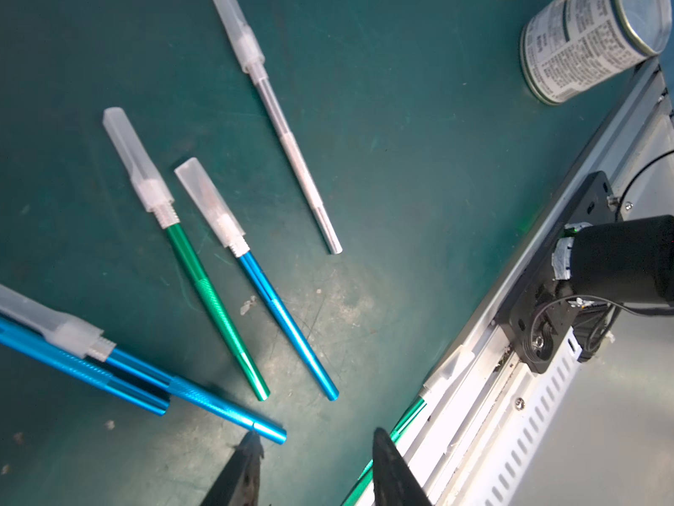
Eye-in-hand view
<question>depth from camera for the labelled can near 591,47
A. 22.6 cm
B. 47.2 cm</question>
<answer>A</answer>
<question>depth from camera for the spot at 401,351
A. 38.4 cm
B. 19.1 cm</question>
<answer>B</answer>
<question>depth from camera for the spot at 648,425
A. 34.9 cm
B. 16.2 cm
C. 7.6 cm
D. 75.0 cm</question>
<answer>A</answer>
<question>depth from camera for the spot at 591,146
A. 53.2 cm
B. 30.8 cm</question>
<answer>B</answer>
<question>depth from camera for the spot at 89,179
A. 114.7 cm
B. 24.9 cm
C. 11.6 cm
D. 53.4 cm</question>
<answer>C</answer>
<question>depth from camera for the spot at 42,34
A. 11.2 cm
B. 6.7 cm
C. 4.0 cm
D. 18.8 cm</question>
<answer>A</answer>
